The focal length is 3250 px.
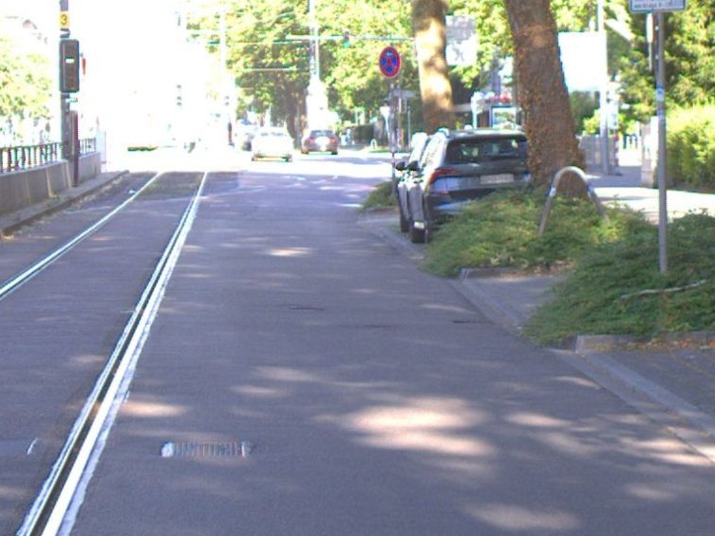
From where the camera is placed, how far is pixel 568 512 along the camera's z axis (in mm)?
13169

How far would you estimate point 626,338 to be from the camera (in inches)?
887

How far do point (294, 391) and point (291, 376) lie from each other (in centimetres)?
130

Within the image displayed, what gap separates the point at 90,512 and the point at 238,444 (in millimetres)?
2819

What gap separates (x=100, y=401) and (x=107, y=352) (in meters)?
3.83

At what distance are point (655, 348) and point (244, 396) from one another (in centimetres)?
444

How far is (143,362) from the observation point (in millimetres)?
21155

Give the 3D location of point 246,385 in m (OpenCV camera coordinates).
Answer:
(-0.66, 0.69, 19.22)

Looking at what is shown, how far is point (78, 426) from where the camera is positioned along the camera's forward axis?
16.4 metres

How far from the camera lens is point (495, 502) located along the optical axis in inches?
524

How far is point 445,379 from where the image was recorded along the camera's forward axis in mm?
19787

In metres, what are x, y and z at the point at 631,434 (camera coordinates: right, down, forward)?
(1.37, 0.83, 16.32)

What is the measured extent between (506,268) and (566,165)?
19.0ft

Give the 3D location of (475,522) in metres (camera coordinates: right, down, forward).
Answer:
(0.45, 0.98, 12.65)

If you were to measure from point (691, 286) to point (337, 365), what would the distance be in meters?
3.10

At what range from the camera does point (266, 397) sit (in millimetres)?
18359

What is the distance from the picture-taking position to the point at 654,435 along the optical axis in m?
16.3

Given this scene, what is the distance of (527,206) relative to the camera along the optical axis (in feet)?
115
